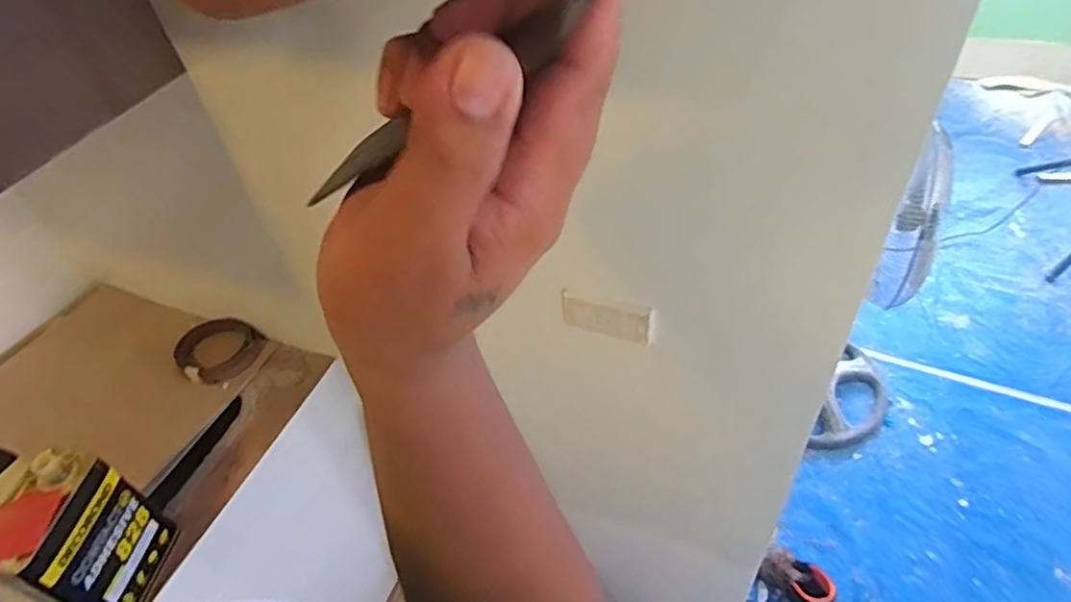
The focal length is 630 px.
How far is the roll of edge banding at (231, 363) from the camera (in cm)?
126.9
